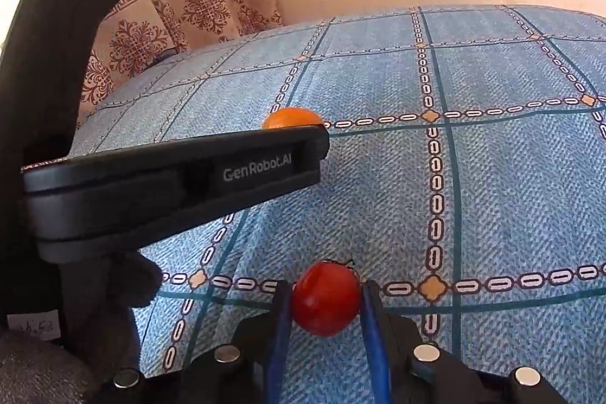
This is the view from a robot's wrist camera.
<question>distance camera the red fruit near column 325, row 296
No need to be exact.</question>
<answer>It's 4 inches away.</answer>
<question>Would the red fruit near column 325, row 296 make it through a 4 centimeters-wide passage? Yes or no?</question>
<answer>yes</answer>
